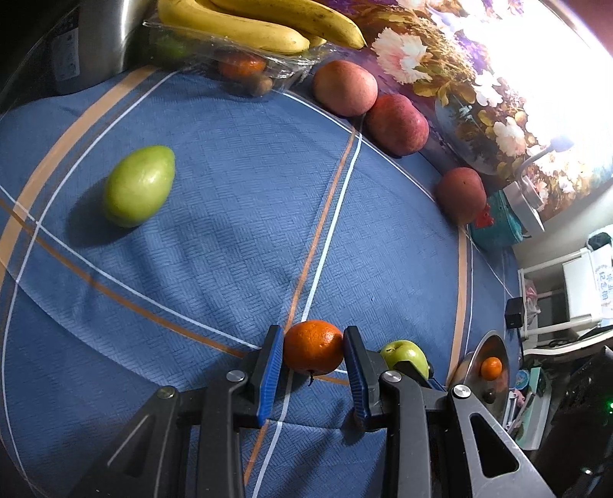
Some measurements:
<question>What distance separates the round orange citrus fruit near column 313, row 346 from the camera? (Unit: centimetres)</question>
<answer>I'd say 11.6 cm.</answer>
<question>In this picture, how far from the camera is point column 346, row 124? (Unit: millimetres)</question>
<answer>The camera is 221 mm from point column 346, row 124.</answer>
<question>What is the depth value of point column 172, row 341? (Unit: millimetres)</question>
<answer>Its depth is about 110 mm.</answer>
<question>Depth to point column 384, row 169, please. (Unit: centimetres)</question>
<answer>Depth: 23.2 cm.</answer>
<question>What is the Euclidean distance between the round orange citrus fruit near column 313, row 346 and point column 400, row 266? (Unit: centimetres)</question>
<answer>It's about 12.9 cm.</answer>
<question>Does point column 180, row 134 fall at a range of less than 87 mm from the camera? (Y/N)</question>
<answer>N</answer>
